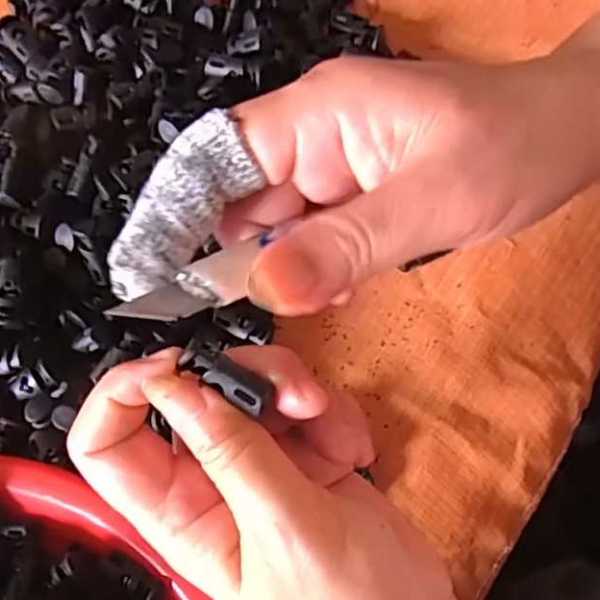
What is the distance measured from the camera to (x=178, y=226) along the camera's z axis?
0.586ft

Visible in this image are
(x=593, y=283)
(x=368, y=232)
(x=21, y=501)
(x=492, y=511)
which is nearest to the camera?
(x=368, y=232)

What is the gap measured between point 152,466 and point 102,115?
186 millimetres

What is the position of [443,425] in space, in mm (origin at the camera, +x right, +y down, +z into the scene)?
(64, 57, 279)

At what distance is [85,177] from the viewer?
0.931ft

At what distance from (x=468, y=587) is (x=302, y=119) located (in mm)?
215

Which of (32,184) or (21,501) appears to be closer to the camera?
(21,501)

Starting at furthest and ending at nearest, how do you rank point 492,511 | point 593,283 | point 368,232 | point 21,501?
point 593,283
point 492,511
point 21,501
point 368,232

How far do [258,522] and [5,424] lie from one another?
14.9 cm

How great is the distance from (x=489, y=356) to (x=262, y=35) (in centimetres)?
18.4

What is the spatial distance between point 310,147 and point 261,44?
0.538ft

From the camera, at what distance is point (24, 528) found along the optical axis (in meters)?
0.24

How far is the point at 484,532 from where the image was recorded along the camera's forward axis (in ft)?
0.91

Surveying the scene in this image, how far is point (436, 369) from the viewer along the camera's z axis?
0.29m

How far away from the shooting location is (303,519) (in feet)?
0.53

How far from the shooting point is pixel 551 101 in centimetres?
17.6

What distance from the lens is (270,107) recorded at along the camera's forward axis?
0.583 ft

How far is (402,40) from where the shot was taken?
0.35 metres

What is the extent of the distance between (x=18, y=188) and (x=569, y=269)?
251 millimetres

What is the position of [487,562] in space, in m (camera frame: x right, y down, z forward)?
(0.087, 0.122, 0.280)

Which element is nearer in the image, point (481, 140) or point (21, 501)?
point (481, 140)

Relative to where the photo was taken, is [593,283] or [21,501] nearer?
[21,501]

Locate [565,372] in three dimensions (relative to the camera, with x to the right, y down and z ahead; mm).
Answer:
(124, 36, 298)
